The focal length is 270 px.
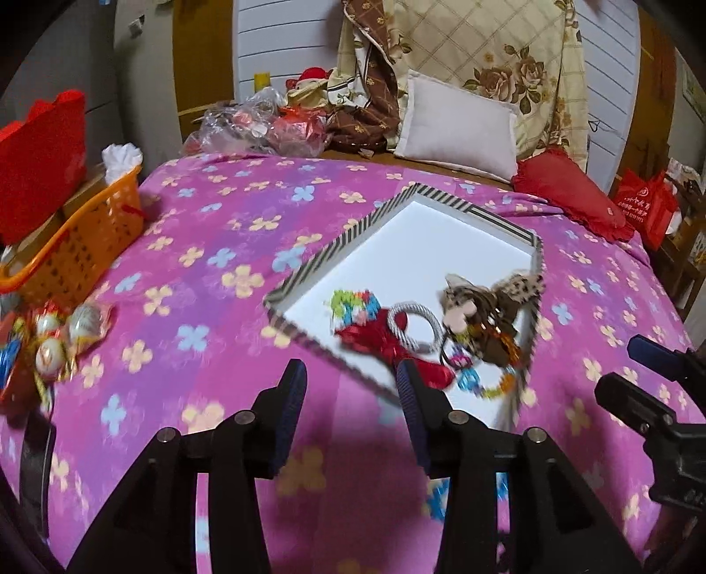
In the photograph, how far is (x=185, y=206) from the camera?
1.353 feet

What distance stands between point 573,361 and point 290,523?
0.323 metres

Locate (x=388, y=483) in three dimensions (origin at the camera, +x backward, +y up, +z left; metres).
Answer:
(-0.160, -0.133, -0.025)

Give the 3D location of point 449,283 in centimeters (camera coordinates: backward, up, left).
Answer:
(-25.9, 1.3, -9.5)

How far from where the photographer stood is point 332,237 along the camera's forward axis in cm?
35.6

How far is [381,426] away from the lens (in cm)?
19.1

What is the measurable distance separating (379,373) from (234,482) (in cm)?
18.0

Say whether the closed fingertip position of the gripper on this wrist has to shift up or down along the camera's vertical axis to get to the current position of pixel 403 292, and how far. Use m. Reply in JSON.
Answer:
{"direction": "up", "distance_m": 0.040}

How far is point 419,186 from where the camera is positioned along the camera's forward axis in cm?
41.0

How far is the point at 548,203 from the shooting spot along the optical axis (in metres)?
0.533

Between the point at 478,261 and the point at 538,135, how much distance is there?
2.614 feet

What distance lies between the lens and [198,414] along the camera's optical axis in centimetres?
18.4

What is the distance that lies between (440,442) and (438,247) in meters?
0.311

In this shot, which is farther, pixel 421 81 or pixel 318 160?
pixel 421 81

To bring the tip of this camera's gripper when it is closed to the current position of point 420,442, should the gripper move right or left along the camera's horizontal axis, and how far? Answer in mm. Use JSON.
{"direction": "right", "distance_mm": 22}

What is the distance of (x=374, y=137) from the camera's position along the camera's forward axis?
27.39 inches

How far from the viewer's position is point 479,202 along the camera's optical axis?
451 mm

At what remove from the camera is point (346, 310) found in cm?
25.4

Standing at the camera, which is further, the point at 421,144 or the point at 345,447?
the point at 421,144

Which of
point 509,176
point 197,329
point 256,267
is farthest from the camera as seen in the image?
point 509,176

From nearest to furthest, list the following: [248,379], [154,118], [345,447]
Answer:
[345,447]
[248,379]
[154,118]

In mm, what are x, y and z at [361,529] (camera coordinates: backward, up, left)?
(-135, -159, -5)

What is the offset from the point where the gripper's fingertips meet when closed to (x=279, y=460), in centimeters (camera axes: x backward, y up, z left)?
(6.1, -1.5, 2.2)

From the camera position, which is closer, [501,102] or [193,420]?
[193,420]

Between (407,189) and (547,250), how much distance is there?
10.62 inches

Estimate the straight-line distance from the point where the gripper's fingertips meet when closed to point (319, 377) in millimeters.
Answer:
98

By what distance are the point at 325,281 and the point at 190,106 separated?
1.232 meters
